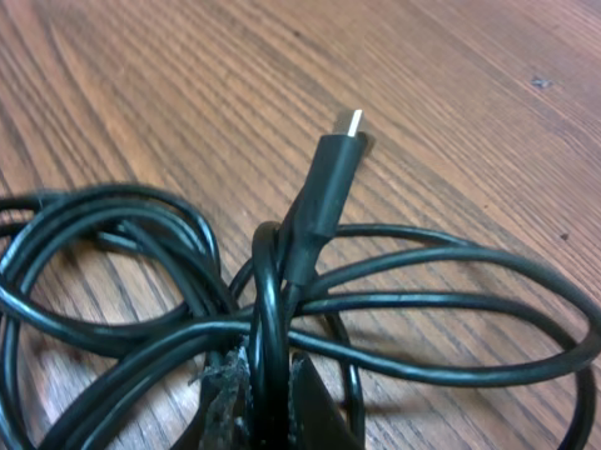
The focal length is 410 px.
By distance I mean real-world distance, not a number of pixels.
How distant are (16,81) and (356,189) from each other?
155 mm

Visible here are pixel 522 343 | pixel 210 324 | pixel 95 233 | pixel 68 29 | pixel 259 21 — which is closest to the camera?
pixel 210 324

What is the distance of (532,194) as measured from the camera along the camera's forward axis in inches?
8.19

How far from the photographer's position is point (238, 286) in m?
0.144

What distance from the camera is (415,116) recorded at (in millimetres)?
217

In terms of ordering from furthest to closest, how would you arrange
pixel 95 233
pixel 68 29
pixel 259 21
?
pixel 259 21 → pixel 68 29 → pixel 95 233

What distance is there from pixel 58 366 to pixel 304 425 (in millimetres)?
95

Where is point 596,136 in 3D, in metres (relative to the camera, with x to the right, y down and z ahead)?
(0.175, -0.052, 0.247)

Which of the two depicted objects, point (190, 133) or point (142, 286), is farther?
point (190, 133)

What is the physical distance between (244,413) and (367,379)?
0.279ft

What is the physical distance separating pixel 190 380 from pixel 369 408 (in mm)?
59

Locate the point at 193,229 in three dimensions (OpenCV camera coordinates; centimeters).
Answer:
(-3.8, 0.2, 14.3)

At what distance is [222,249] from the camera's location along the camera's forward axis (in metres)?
0.152

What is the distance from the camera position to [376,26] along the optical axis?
0.827ft

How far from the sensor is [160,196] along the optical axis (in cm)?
14.7

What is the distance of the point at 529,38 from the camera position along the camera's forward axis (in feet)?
0.952

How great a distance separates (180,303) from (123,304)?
2.1 centimetres

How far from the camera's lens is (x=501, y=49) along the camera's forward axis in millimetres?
274

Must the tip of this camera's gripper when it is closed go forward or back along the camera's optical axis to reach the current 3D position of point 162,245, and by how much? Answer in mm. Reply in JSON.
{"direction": "forward", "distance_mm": 36}

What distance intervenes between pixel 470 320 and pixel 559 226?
0.260ft

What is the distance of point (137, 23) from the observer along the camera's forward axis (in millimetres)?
203

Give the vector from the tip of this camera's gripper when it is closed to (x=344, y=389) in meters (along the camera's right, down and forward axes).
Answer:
(0.019, 0.020, 0.040)

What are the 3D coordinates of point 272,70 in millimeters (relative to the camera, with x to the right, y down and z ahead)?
(-15, -80, 209)

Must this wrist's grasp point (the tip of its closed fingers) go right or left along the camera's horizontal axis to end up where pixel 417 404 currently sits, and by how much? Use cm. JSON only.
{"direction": "right", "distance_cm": 4.5}

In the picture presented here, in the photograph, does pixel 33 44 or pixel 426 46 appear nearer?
pixel 33 44

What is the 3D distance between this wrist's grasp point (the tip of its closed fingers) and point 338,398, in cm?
4.8
